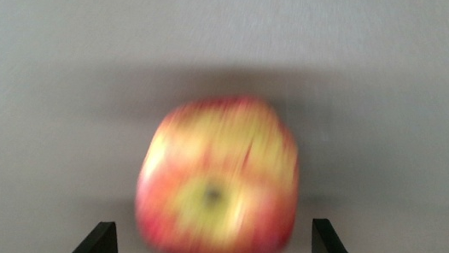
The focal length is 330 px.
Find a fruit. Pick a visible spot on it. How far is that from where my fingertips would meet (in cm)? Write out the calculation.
Where the fingertips would meet: pixel (216, 228), depth: about 16.4 cm
Fruit: pixel (215, 183), depth: about 12.2 cm
Forward = object depth - fingertip depth = 12.2 - 16.4 = -4.2 cm
Right of the fingertips: about 0.2 cm
Down from the fingertips: about -3.3 cm
Total distance = sqrt(forward^2 + right^2 + down^2) = sqrt((-4.2)^2 + 0.2^2 + (-3.3)^2) = 5.3 cm
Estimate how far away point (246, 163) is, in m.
0.122
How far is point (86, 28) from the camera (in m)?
0.174
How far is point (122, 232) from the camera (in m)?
0.191
